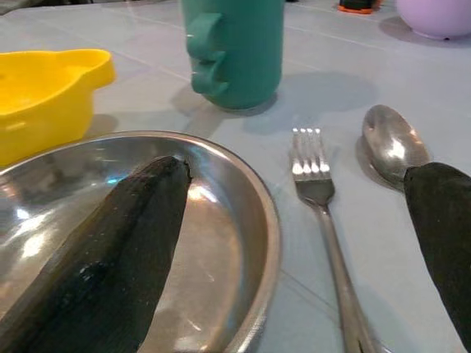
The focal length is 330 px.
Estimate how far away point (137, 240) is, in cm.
6.5
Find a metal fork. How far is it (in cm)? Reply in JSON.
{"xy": [320, 206], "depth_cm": 19.0}
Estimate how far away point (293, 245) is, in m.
0.17
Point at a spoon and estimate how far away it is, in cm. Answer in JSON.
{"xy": [394, 142], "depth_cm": 21.4}
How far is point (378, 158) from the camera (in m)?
0.21
